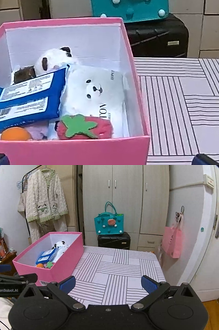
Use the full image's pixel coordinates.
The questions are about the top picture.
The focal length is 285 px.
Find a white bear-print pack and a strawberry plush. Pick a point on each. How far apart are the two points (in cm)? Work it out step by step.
White bear-print pack: at (98, 93), depth ≈ 39.0 cm
Strawberry plush: at (84, 127), depth ≈ 30.2 cm
Gap across the image ≈ 3.8 cm
Depth gap = 39.0 − 30.2 = 8.8 cm
Distance = √(gap across the image² + depth gap²) = √(3.8² + 8.8²) = 9.6 cm
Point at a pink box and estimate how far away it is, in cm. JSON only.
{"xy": [41, 163], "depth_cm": 23.6}
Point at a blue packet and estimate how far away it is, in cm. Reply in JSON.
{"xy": [27, 100], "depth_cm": 37.5}
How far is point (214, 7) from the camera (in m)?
1.223
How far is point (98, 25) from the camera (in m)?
0.464
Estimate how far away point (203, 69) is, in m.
0.533
